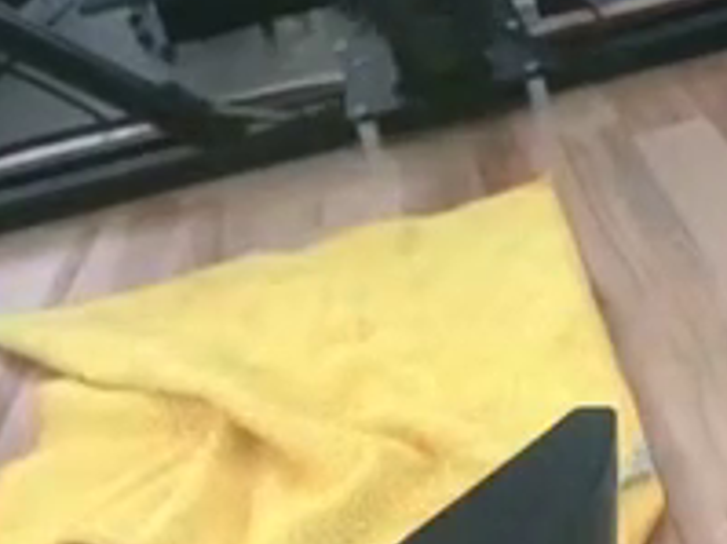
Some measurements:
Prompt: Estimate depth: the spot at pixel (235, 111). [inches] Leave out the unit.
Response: 32.3

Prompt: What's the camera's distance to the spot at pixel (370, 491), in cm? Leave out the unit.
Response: 40.7

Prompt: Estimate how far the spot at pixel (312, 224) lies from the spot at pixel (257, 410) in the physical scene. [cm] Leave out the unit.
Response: 21.9

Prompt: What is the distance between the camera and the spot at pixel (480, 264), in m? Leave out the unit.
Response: 0.546

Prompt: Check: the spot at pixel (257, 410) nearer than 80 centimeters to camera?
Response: Yes

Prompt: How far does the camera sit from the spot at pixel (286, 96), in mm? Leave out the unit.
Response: 854

